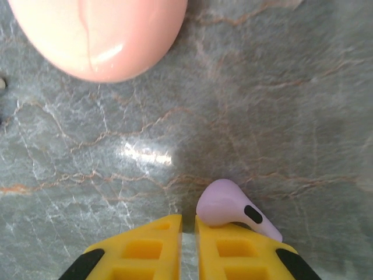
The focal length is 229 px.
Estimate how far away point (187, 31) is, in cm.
6.7
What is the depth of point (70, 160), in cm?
10.1
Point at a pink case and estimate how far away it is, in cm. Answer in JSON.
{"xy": [99, 35], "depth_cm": 5.3}
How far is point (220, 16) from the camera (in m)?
0.062
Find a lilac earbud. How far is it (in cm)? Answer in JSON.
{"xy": [231, 204], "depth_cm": 7.3}
